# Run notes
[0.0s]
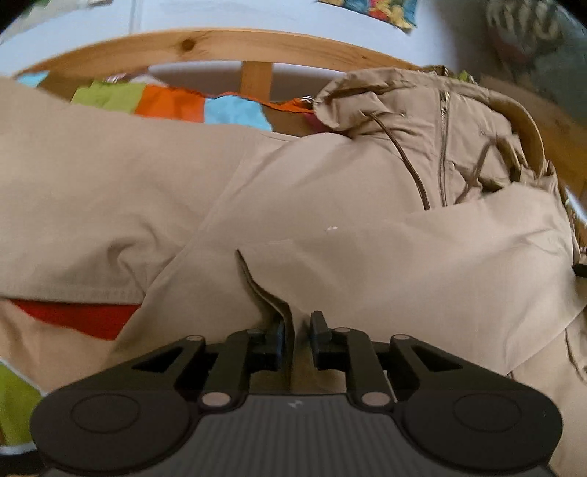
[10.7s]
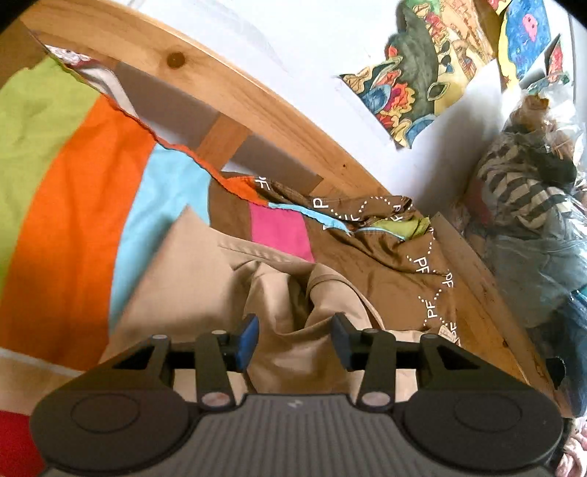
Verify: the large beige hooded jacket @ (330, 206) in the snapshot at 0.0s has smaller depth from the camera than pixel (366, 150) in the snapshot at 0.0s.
Yep.
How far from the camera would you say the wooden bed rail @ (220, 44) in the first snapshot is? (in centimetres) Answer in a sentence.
Its depth is about 30.5cm.
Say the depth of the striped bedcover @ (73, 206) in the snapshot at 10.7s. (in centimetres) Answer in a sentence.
That's 15.9cm.
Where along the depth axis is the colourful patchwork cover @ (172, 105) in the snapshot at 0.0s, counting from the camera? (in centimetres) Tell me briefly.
27.5cm from the camera.
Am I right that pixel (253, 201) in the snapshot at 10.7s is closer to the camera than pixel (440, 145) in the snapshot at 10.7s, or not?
Yep.
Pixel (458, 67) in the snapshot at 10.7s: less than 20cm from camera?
Nope.
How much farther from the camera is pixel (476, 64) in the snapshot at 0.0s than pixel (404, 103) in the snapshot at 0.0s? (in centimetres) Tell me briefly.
by 20.3cm
